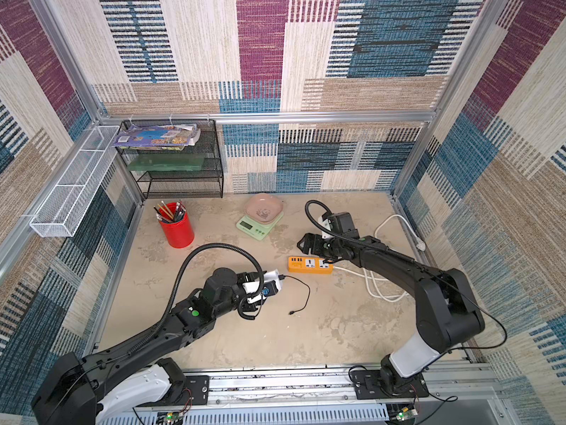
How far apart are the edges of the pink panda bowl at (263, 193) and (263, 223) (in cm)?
13.5
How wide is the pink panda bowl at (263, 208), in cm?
15.7
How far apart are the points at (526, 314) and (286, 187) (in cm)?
88.2
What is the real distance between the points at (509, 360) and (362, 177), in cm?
78.3
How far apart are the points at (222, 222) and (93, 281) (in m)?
0.512
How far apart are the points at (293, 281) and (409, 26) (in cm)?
79.1
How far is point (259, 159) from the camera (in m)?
1.126
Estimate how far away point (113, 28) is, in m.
0.749
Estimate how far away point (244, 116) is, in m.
0.986
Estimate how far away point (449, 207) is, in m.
0.937
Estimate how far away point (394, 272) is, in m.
0.568
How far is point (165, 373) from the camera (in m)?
0.645
